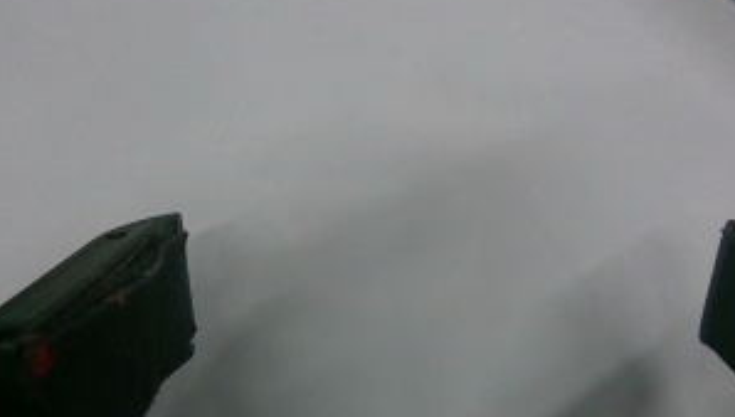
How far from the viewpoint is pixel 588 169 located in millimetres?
124

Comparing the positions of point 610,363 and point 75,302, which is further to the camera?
point 610,363

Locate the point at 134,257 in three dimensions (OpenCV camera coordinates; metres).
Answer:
(-0.032, 0.007, 0.075)

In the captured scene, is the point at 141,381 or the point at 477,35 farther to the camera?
the point at 477,35

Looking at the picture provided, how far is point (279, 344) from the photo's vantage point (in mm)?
105

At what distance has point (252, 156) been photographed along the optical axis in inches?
5.01

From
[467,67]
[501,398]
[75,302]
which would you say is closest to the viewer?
[75,302]

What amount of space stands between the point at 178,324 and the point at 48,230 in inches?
2.14

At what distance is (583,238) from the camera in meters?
0.12

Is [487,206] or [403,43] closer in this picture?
[487,206]

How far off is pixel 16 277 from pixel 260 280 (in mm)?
50

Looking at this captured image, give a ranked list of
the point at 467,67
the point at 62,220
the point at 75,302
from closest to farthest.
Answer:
the point at 75,302, the point at 62,220, the point at 467,67

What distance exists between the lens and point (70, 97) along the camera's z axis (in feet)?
0.45

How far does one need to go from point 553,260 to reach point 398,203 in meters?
0.04

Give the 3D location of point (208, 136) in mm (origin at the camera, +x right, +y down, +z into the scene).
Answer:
(-38, -17, 130)

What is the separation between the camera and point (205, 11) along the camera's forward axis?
151 mm

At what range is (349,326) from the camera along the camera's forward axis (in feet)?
0.35

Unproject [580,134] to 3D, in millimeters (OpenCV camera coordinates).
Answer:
(53, -18, 129)

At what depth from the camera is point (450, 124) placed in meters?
0.13

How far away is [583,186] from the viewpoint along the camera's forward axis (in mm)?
122

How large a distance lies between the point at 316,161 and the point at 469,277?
0.146 ft

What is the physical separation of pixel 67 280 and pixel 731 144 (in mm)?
143
